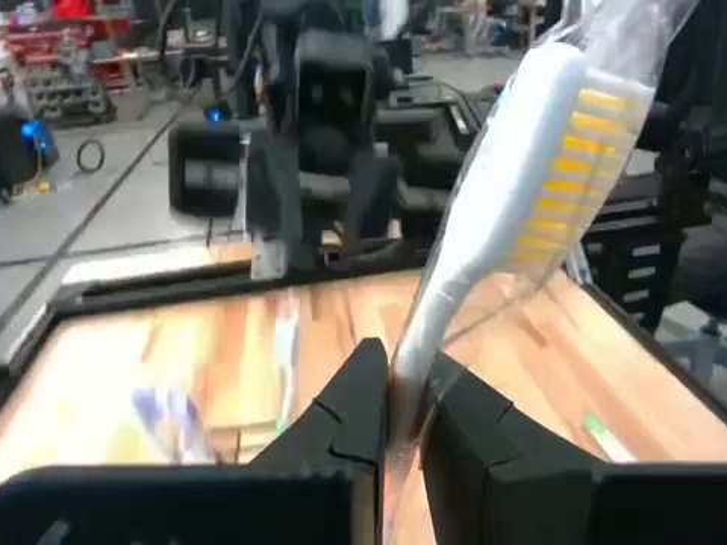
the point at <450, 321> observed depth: 89 millimeters
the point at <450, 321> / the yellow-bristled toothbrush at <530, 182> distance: 28 millimeters
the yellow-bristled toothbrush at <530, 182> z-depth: 83 millimeters
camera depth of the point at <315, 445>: 62 millimeters
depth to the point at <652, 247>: 751 millimeters
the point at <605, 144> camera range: 86 millimeters
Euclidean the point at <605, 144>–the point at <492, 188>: 21 millimeters
